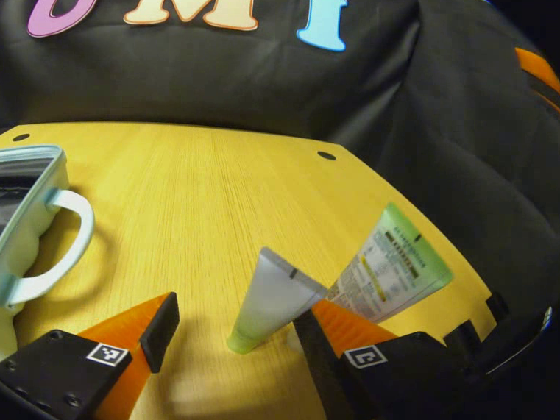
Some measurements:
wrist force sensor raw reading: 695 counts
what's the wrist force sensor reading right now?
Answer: 695 counts
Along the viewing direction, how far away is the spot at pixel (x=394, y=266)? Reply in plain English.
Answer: Close to 10.1 centimetres.
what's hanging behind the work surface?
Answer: black fabric with colourful letters
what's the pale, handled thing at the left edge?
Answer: looks like a dish or pan
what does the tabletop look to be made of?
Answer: wood or wood-effect board
